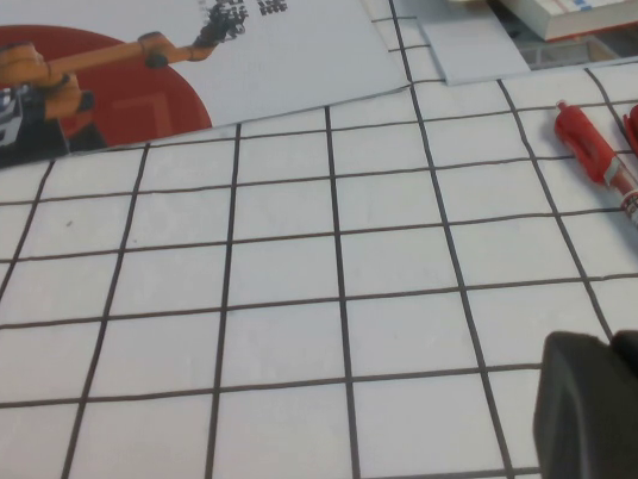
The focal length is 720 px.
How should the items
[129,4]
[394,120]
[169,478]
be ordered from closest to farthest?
[169,478] → [394,120] → [129,4]

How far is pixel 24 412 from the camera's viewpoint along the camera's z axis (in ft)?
0.860

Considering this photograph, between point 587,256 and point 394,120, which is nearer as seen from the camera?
point 587,256

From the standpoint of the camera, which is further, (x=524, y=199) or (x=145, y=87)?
(x=145, y=87)

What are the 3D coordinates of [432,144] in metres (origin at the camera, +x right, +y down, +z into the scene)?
(0.058, -0.048, 0.365)

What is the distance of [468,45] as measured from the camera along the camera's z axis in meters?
0.434

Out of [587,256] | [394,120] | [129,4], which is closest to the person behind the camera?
[587,256]

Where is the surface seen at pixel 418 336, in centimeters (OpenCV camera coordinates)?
(3.8, 3.7, 27.5)

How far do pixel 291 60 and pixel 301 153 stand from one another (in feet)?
0.306

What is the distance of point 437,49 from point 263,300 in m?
0.218

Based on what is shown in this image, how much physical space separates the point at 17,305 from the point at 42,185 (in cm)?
8.2

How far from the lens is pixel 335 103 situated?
399 millimetres

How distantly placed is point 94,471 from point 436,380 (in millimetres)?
121

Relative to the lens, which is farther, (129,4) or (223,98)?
(129,4)

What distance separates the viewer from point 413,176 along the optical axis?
13.69 inches

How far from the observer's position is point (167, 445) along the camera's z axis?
0.815ft

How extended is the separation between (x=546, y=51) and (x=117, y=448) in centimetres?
32.2

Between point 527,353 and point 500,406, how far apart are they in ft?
0.088

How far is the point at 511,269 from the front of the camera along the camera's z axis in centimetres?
29.8

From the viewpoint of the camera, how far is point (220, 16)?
479 millimetres

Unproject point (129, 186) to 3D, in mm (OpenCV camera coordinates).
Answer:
(-94, -26, 356)

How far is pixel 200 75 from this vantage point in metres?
0.427

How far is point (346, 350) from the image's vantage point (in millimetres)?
273
